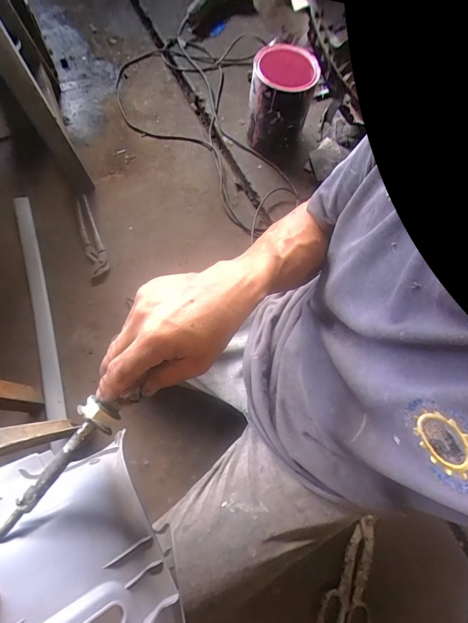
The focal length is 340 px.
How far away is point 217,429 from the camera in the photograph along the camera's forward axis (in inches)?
28.21

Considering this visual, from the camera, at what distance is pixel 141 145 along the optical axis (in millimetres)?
932

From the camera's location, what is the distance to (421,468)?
0.817ft

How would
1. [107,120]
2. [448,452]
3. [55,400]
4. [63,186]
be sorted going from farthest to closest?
[107,120]
[63,186]
[55,400]
[448,452]

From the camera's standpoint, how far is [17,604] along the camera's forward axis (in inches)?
8.75

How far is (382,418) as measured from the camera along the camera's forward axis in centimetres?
28.4

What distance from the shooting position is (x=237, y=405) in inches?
20.40

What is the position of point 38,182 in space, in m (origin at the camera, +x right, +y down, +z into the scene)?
(-0.501, -0.331, 0.862)

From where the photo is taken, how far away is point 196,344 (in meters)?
0.25

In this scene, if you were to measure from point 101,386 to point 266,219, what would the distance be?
0.71 meters

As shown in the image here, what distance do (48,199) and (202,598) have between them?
902mm

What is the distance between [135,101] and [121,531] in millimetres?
1086

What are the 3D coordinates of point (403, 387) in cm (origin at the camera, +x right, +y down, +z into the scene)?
(12.8, 5.8, 25.4)

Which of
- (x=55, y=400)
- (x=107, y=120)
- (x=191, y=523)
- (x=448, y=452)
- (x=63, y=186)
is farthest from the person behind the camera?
(x=107, y=120)

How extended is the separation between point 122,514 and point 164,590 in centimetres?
6.8

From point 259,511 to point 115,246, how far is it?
2.192 feet

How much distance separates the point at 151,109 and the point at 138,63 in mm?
231

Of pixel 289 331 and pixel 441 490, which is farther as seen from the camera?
pixel 289 331

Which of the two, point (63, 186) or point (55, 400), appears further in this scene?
point (63, 186)

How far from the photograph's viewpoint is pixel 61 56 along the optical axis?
3.408ft

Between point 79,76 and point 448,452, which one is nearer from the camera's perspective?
point 448,452

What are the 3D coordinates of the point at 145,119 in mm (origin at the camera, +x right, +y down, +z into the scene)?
(-255, -555, 972)

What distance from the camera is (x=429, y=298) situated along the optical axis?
0.766 ft
